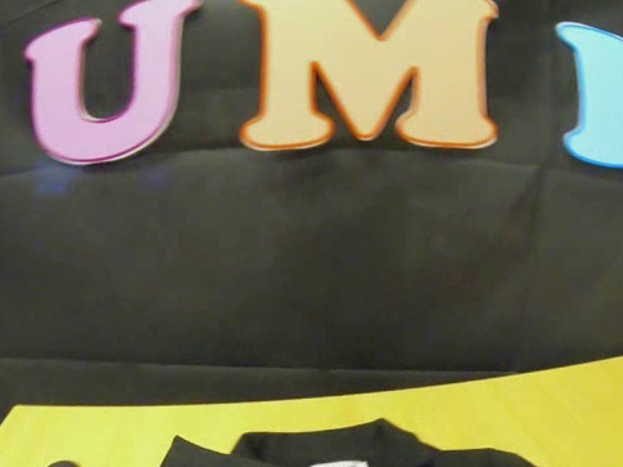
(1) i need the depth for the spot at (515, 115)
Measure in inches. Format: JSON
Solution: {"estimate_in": 19.8}
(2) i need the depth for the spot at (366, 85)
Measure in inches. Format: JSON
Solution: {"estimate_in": 20.2}
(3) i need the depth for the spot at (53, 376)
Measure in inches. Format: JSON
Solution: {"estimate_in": 22.2}
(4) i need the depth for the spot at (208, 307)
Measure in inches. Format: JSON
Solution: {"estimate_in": 22.3}
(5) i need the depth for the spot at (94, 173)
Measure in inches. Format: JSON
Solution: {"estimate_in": 21.6}
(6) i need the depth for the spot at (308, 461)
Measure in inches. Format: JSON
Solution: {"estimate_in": 12.9}
